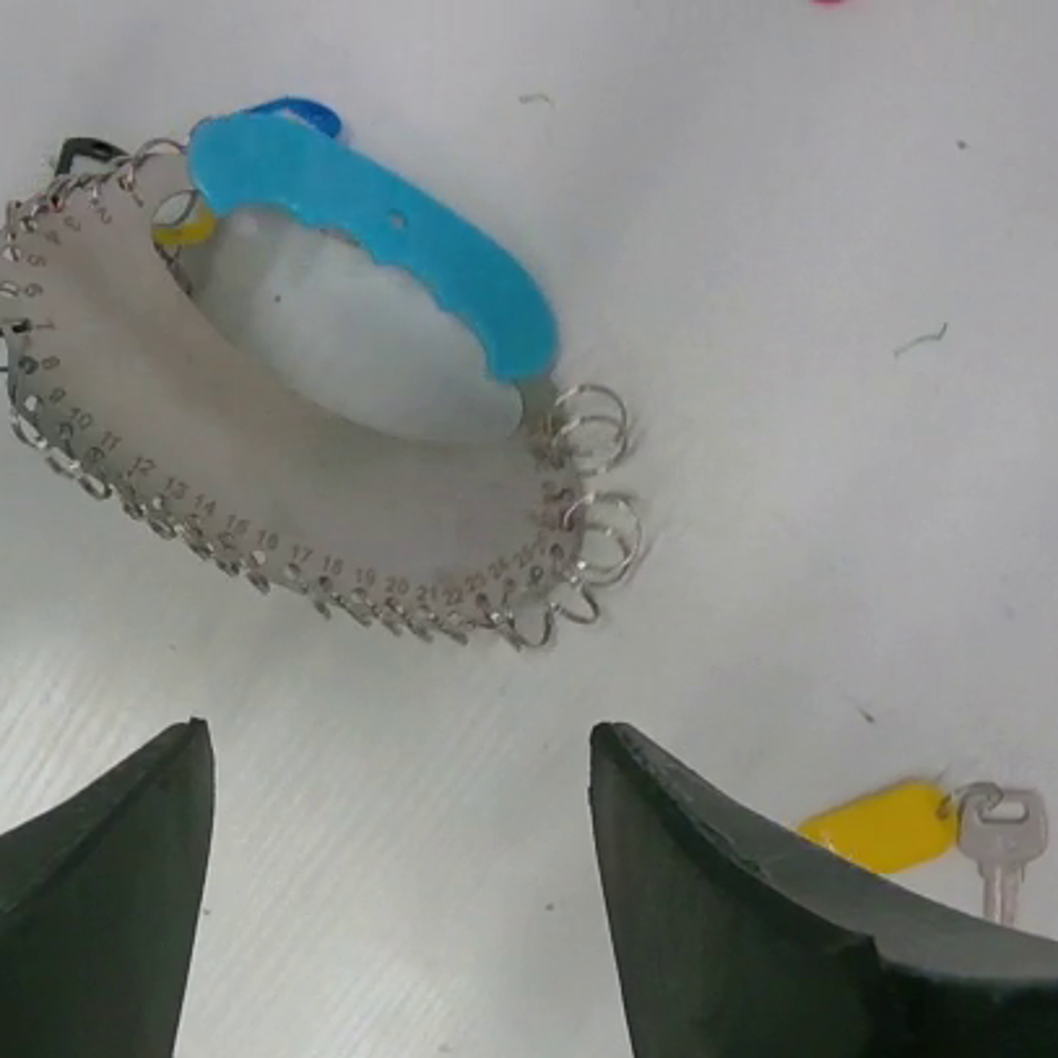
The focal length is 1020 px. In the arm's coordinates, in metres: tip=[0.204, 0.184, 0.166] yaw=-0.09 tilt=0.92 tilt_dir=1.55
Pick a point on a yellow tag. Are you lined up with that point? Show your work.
Yellow tag: pixel (895, 830)
Where the gripper would land if lowered vertically: (450, 699)
Offset right in the picture ≈ 0.128 m
Offset up in the picture ≈ -0.038 m
Picture right, in the arm's axes = (cos(yaw), sin(yaw)) = (cos(-0.09), sin(-0.09)) = (0.996, -0.090)
Picture up, in the arm's axes = (-sin(yaw), cos(yaw)) = (0.090, 0.996)
Move = offset right · picture right + offset up · picture up = 0.128 · (0.996, -0.090) + (-0.038) · (0.090, 0.996) = (0.124, -0.049) m
New position = tip + move = (0.204, 0.184) + (0.124, -0.049) = (0.328, 0.135) m
Length of the move = √(0.124² + (-0.049)²) = 0.133 m
Lined up (within 0.02 m)? 0.133 ≥ 0.02, so no
